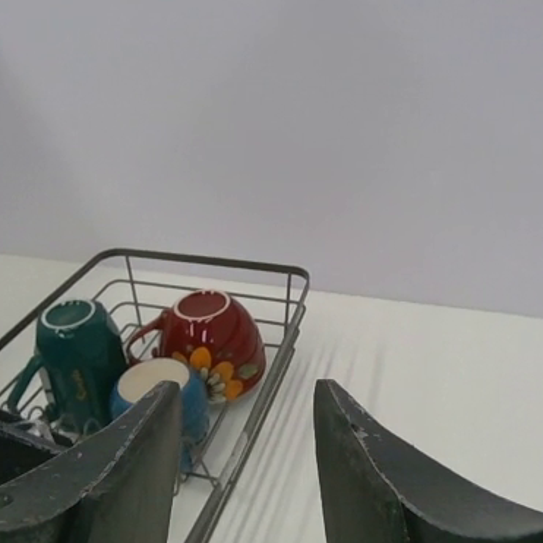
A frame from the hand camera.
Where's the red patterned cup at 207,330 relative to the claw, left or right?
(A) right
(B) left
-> B
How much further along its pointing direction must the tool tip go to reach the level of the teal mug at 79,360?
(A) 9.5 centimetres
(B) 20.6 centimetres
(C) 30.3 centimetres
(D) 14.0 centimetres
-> B
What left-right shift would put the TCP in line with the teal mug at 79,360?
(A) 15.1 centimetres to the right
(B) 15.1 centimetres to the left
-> B
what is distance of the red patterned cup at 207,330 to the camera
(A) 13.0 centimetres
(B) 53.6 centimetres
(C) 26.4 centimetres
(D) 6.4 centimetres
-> B
